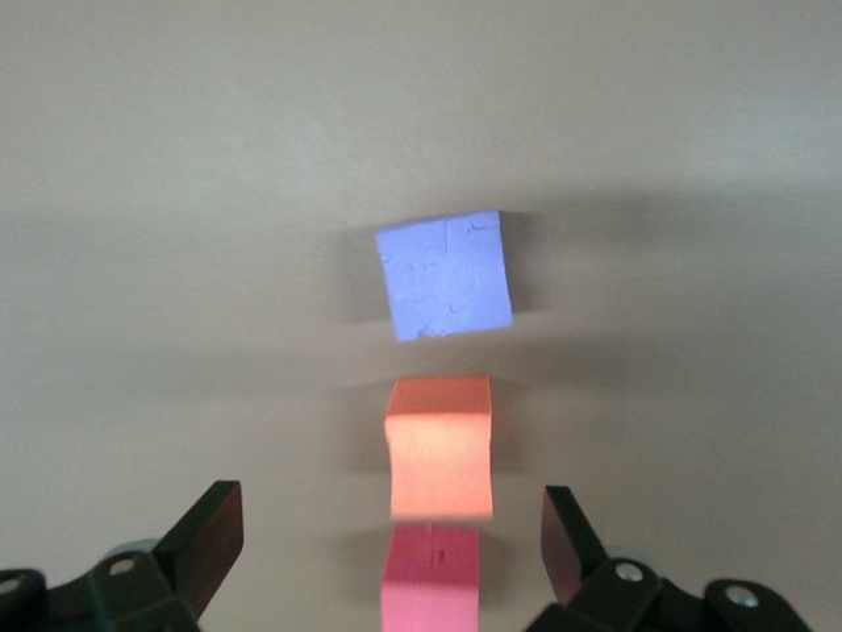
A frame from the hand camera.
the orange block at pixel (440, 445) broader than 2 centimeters yes
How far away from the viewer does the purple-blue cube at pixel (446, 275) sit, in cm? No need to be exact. 26 centimeters
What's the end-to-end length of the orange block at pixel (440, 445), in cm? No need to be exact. 9 centimeters
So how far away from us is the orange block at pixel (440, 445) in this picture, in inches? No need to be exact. 11 inches
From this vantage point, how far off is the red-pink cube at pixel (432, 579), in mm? 317 millimeters
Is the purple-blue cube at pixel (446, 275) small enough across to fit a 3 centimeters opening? no
